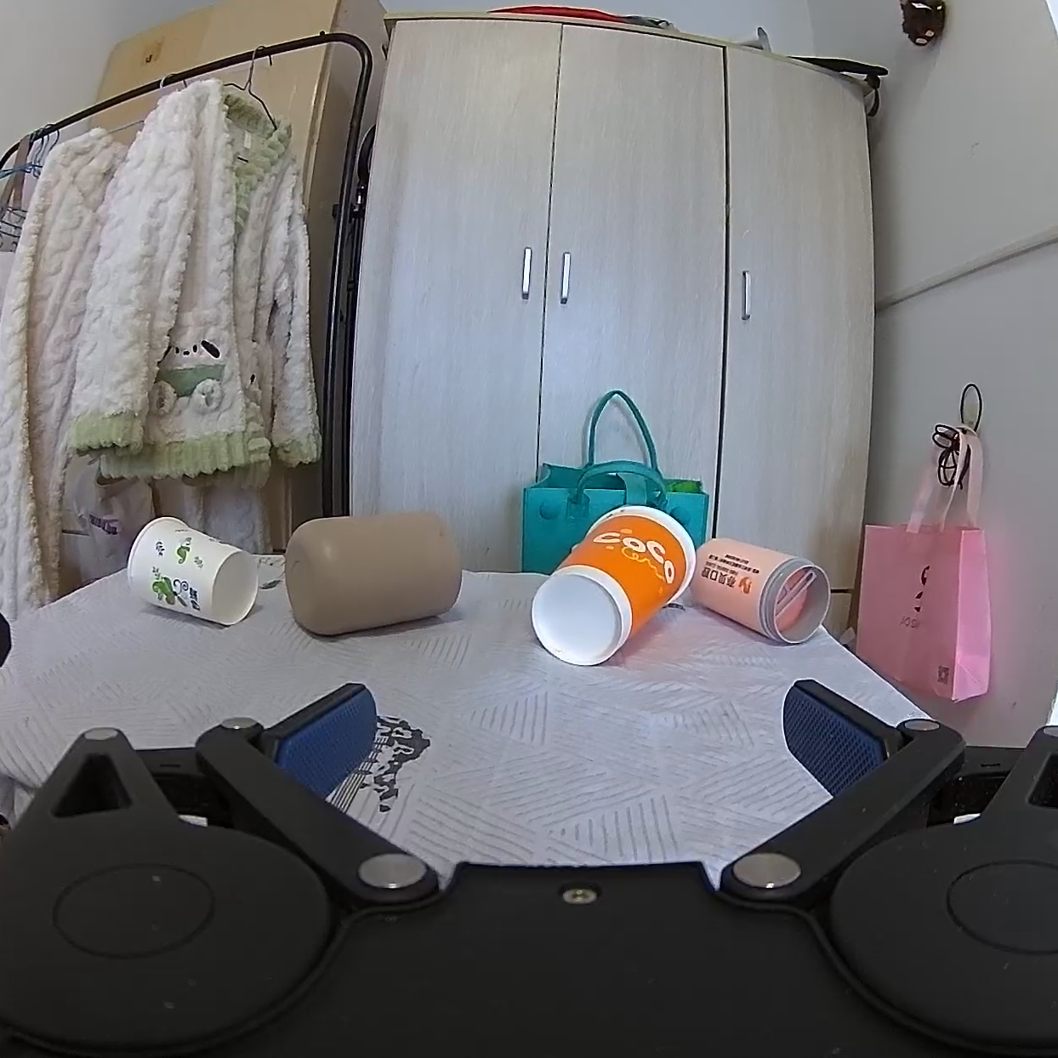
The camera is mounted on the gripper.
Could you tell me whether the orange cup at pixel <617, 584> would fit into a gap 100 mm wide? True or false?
true
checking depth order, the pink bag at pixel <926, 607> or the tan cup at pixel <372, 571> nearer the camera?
tan cup
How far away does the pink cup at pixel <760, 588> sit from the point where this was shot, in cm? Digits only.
42.2
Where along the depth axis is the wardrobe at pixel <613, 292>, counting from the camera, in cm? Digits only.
110.6
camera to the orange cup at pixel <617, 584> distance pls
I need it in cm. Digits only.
37.1
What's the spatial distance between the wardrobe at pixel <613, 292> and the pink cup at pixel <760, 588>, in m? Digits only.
0.849
